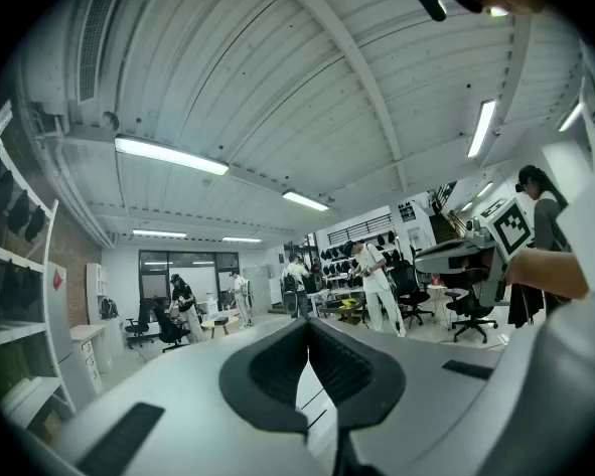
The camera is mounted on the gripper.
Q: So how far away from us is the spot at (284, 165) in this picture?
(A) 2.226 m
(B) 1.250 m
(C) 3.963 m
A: (A)
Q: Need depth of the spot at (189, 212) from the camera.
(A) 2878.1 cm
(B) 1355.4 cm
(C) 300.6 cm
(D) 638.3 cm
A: (C)
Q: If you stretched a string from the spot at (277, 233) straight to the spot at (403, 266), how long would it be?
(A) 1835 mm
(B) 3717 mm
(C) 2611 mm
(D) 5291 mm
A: (B)
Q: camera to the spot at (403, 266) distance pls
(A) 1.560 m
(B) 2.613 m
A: (B)
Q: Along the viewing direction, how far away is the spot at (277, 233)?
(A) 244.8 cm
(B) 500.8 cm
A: (B)
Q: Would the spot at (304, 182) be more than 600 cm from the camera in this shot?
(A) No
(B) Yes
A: (A)
